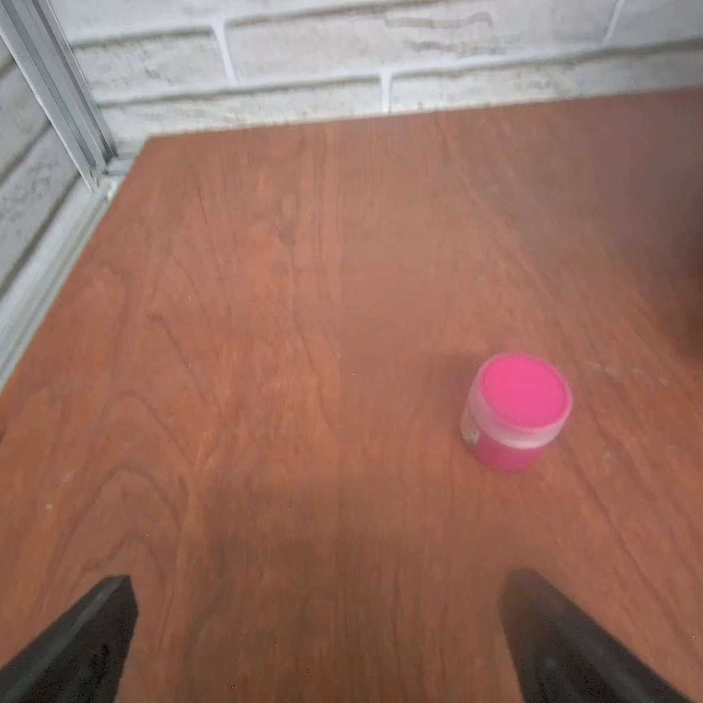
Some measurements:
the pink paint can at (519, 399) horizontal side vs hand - right
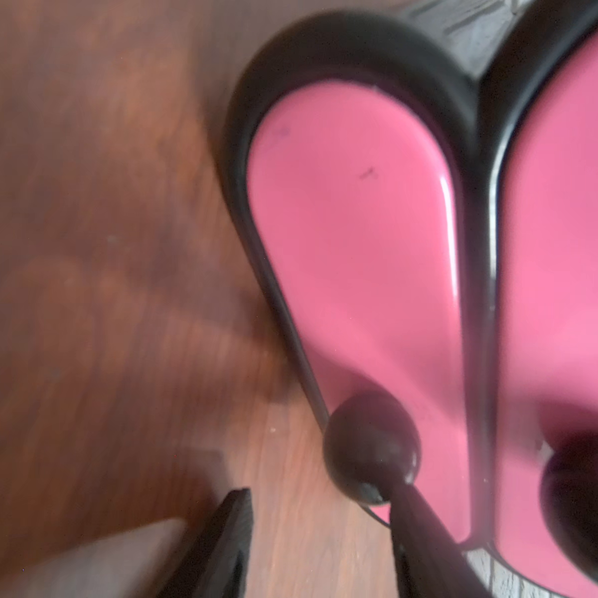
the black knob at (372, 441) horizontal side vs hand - right
